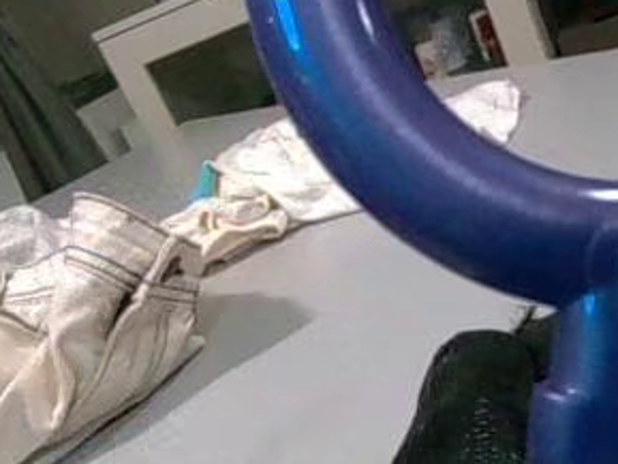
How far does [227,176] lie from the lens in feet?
2.358

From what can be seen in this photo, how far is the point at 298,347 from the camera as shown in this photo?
1.561 feet

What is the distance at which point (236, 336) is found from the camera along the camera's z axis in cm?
52.7

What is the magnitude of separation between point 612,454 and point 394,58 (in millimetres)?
29

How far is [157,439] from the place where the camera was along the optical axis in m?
0.450

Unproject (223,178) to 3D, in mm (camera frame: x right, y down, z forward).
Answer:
(-68, -43, 726)

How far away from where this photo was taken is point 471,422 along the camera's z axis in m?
0.069

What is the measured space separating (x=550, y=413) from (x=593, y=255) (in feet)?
0.035

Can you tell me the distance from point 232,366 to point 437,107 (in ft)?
1.461

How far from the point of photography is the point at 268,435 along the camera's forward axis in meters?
0.401

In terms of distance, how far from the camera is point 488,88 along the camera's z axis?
2.417 ft

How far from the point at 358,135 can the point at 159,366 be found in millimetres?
453

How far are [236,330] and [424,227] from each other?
48.9 centimetres

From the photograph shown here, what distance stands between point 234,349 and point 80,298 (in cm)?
9.7

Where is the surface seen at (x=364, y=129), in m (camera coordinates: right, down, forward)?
(0.004, -0.007, 0.056)

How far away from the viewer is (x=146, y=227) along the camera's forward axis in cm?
47.5

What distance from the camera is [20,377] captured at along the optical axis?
451mm

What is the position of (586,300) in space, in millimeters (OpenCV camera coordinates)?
(17, 4, 52)
